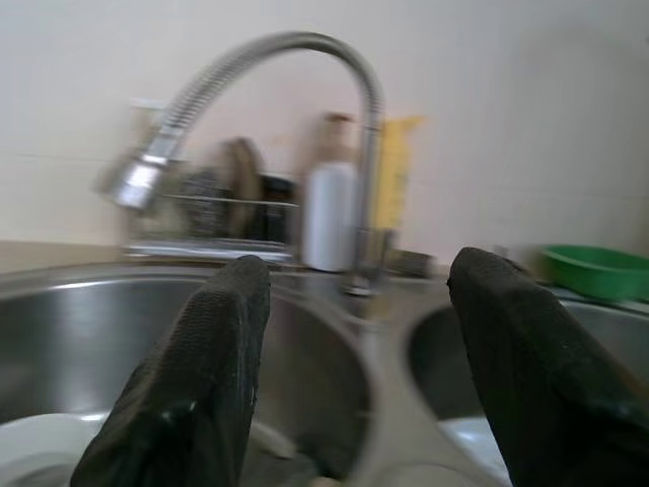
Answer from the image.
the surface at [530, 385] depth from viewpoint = 0.062 m
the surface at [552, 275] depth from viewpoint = 0.562 m
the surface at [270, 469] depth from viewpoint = 0.395 m
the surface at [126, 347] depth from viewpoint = 0.437 m
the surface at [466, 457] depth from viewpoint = 0.225 m
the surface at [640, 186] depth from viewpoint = 0.688 m
